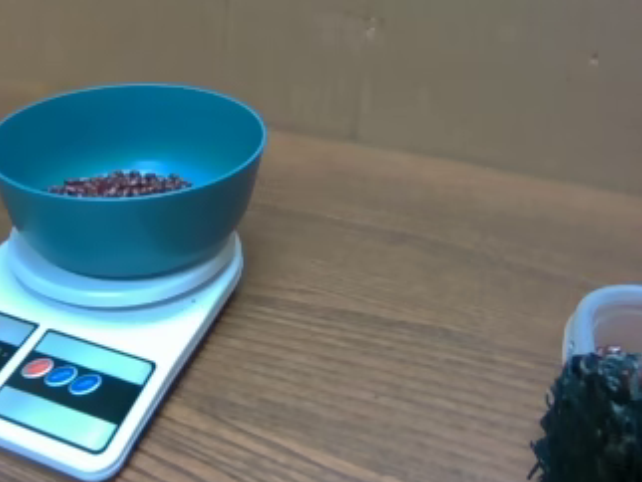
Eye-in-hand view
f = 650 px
Question: In which lateral direction, left or right, does the bowl @ (x=124, y=204) sit relative to the gripper?
[A] right
[B] left
Answer: B

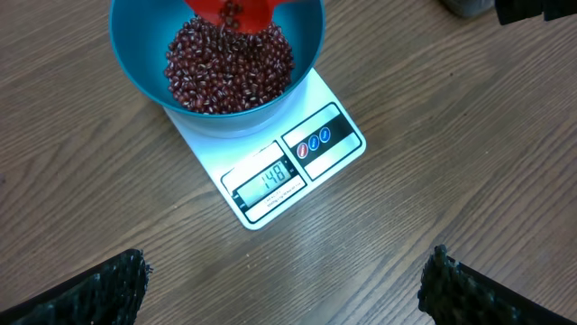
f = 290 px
Question: In which lateral direction, left or right, does the scale @ (x=334, y=154) sit relative to the gripper?
[A] right
[B] left
Answer: A

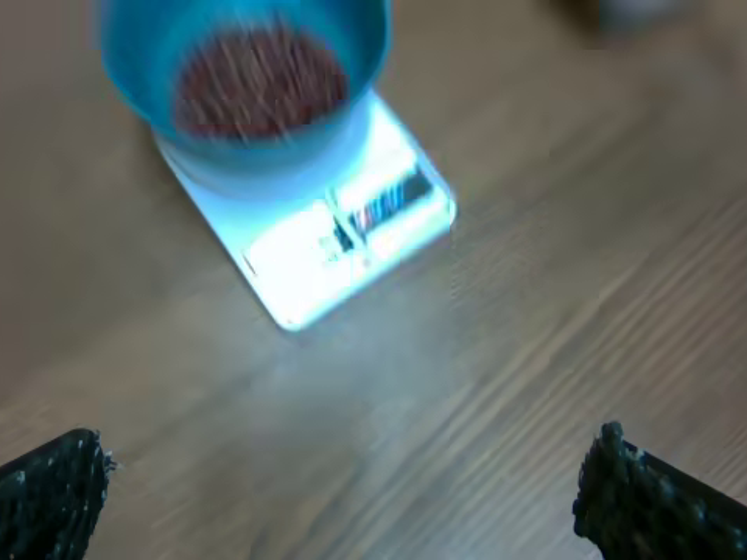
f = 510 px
Question: In which lateral direction, left or right, does the beans @ (x=260, y=81) sit relative to the gripper?
[A] left
[B] right
Answer: A

